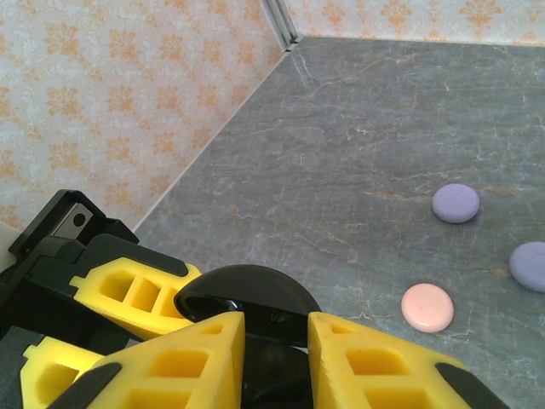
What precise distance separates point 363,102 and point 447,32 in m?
0.19

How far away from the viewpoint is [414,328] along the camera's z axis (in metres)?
0.35

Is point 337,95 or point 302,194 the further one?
point 337,95

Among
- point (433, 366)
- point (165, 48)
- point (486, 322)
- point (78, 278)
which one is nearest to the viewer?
point (433, 366)

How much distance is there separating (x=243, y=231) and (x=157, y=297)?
15.78 inches

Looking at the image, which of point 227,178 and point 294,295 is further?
point 227,178

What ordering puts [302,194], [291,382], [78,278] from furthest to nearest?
[302,194] → [78,278] → [291,382]

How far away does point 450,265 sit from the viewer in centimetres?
36.7

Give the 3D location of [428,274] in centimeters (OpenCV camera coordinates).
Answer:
(17.1, 8.2, 37.2)

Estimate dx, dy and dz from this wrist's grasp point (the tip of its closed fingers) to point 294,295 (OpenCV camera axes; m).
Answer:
(0.005, -0.008, 0.002)

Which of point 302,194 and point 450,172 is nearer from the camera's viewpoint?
point 450,172

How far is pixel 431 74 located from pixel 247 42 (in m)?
0.43

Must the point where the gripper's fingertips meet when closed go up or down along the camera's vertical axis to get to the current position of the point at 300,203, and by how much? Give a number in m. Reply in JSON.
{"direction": "up", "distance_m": 0.033}

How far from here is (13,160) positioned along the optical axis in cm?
53.6

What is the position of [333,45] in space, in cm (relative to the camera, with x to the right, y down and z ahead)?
(12.1, -32.8, 69.6)

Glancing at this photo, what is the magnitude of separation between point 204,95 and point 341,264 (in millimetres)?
509

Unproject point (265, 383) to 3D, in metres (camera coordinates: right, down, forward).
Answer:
(-0.003, 0.050, 0.091)

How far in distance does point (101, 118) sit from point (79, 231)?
1.778 feet

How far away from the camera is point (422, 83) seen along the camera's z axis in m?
0.53

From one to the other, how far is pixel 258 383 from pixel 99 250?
0.08m

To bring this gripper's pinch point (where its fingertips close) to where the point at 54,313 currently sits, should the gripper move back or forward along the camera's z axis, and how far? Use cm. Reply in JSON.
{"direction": "forward", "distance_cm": 3.4}

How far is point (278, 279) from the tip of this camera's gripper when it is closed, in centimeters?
1.3

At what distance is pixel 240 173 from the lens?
601mm

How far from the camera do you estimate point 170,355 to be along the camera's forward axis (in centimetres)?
7.0

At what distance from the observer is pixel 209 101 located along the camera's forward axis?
75.4 cm

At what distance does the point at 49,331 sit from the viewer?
0.413 ft

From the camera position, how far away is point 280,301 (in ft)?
0.30
